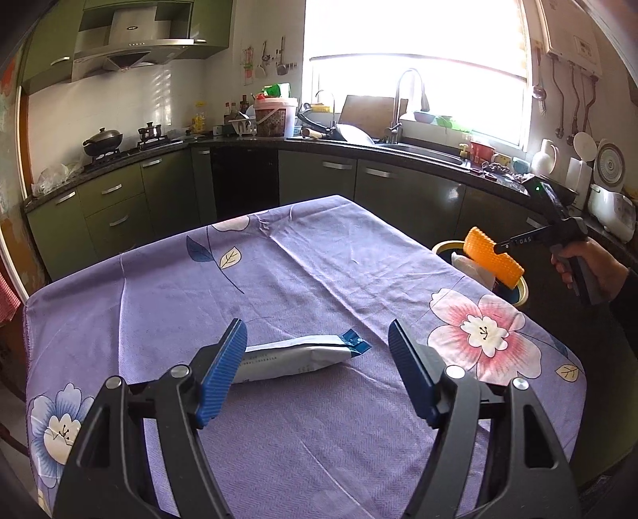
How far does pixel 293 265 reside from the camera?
12.60 inches

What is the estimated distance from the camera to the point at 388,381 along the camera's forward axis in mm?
182

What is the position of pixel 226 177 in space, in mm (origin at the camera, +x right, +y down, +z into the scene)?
(-535, -500, 1325)

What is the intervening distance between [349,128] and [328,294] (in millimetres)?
1029

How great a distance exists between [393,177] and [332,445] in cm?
82.0

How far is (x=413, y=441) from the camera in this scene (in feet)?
0.444

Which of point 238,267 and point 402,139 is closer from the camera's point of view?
point 238,267

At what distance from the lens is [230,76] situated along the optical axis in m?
1.537

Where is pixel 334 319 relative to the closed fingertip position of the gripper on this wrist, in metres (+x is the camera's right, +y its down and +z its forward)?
(0.018, 0.023, 0.114)

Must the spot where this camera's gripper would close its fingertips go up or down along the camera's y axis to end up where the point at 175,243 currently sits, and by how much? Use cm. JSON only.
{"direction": "up", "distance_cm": 6.2}

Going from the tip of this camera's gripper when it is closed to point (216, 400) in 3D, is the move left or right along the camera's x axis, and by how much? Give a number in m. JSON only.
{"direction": "left", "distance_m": 0.035}

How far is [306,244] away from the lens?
0.366 meters

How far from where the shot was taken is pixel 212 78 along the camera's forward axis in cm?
160.7

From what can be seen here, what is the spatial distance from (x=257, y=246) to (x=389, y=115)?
46.01 inches

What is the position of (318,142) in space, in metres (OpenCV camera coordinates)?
(0.005, -0.482, 0.913)

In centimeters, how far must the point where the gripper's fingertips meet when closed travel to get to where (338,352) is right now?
7.0

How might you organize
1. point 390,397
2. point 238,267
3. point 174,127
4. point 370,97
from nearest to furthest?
point 390,397, point 238,267, point 370,97, point 174,127

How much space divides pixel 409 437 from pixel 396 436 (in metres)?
0.010

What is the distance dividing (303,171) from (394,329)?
3.258 feet

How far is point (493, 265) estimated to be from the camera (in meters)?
0.378

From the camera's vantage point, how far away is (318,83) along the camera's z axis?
53.86 inches

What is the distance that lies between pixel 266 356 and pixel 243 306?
3.54 inches

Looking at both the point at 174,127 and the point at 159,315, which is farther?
the point at 174,127

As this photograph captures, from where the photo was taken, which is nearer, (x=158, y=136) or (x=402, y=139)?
(x=402, y=139)

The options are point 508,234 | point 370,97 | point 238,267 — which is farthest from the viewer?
point 370,97

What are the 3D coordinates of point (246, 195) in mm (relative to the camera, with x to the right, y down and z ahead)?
(-395, -369, 1297)

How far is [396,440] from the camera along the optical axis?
0.138 meters
